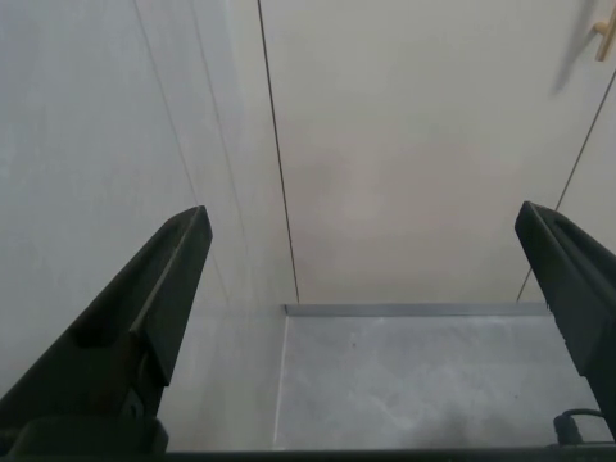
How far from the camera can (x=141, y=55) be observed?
0.807 ft

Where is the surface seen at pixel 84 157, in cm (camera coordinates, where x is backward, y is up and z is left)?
(-19.7, 3.3, 10.1)

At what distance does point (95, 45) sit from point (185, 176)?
12.2 centimetres

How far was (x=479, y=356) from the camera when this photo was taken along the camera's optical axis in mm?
777

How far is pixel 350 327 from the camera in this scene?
32.79 inches

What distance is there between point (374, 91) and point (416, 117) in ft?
0.199

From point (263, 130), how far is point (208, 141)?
0.610 ft

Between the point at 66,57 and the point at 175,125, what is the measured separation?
0.111 m

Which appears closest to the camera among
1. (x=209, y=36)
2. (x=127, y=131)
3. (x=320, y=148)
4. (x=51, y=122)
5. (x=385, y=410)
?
(x=51, y=122)

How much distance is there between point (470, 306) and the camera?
780 mm

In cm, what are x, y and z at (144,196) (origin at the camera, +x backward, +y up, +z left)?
(-25.5, 2.0, 9.6)

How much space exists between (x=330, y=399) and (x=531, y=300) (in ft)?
1.326

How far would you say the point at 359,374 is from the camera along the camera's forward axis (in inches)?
30.43

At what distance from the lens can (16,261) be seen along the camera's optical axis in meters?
0.161

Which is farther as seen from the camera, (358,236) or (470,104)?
(358,236)

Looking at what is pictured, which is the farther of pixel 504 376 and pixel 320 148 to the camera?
pixel 504 376

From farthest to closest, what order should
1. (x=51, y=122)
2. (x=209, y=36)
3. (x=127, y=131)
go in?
1. (x=209, y=36)
2. (x=127, y=131)
3. (x=51, y=122)

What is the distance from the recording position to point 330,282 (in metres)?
0.725

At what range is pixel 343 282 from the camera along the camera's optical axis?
2.375 ft

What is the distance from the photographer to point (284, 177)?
0.584 meters

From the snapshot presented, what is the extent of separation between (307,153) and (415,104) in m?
0.150

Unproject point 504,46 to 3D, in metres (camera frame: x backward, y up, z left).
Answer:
(-0.429, 0.194, -0.208)

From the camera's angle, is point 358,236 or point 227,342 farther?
point 358,236
